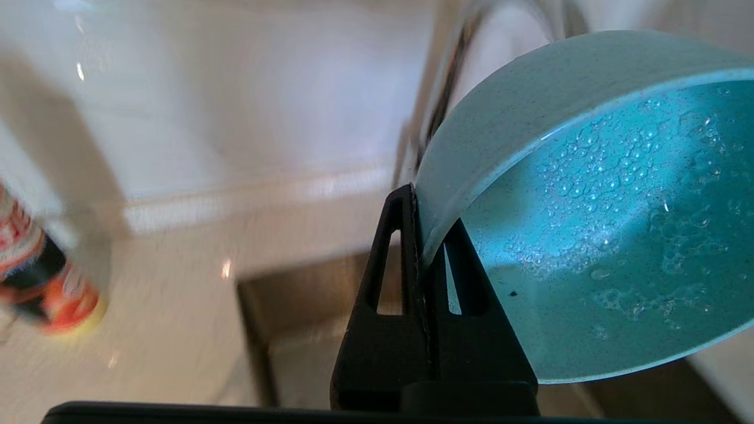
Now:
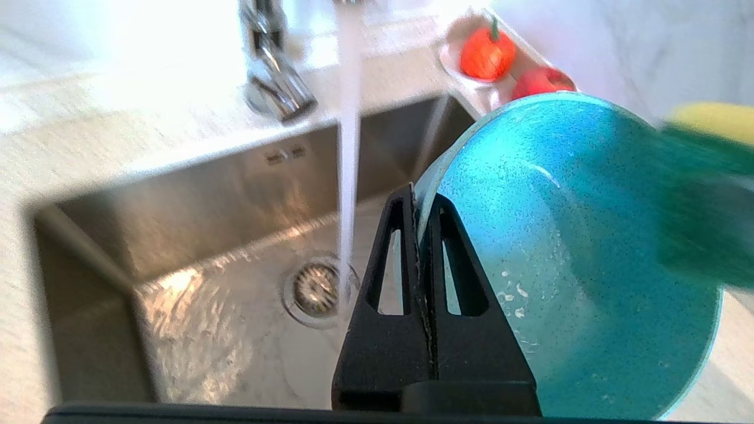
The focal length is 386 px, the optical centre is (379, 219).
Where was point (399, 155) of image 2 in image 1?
hidden
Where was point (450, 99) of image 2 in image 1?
hidden
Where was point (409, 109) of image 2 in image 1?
hidden
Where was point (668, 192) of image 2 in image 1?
out of view
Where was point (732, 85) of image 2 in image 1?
out of view
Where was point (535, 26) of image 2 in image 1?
hidden
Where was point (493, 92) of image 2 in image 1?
hidden
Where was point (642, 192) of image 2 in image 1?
out of view
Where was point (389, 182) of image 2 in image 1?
hidden
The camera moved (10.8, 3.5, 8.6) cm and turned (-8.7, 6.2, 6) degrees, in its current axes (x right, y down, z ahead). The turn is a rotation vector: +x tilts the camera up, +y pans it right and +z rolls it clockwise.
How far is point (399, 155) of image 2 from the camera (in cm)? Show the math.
Same point in image 1: hidden, so can't triangulate
Depth ≈ 58.9 cm
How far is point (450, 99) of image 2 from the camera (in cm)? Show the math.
Same point in image 1: hidden, so can't triangulate
Depth ≈ 52.3 cm
